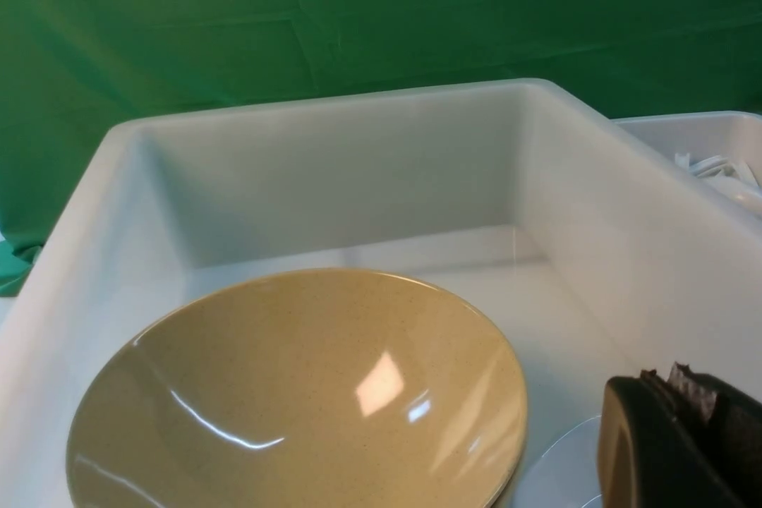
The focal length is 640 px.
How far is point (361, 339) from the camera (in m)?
0.426
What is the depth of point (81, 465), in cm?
29.1
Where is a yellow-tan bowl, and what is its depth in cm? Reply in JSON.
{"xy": [301, 394], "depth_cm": 41.2}
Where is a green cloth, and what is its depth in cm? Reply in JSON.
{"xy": [245, 56], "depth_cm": 59.0}
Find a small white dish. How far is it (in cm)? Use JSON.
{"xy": [563, 473], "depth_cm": 38.3}
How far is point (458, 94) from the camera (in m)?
0.586
